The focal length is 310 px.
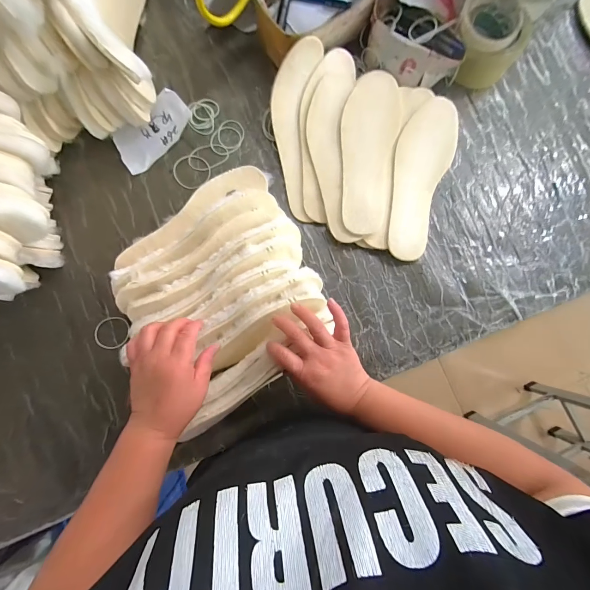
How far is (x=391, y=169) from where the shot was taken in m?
0.50

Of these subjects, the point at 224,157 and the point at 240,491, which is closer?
the point at 240,491

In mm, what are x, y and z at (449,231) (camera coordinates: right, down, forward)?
(255, -104, 507)

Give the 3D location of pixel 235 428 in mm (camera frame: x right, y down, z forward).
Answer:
(-90, 203, 470)

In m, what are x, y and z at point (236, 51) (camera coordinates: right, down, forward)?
(-0.102, -0.423, 0.537)

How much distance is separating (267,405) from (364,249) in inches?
11.47

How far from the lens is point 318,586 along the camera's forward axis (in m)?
0.17

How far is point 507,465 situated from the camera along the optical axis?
11.71 inches

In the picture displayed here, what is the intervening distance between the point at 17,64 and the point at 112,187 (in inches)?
6.89

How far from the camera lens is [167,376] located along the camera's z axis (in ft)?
1.11

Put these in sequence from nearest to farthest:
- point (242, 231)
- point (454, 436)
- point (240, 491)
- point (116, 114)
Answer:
point (240, 491)
point (454, 436)
point (242, 231)
point (116, 114)

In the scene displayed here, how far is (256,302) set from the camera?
41.7 cm

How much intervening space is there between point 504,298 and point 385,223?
0.734ft

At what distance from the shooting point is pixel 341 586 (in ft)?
0.54

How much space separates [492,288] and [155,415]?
51.5cm

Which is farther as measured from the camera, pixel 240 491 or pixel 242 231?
pixel 242 231

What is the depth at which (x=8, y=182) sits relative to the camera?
36.5cm

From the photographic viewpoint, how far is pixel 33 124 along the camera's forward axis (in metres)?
0.46

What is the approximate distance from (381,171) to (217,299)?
328 millimetres

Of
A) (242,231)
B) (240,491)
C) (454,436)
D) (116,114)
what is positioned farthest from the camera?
(116,114)

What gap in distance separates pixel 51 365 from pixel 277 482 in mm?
456

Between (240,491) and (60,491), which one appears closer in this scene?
(240,491)

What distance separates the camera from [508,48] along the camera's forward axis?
475 millimetres
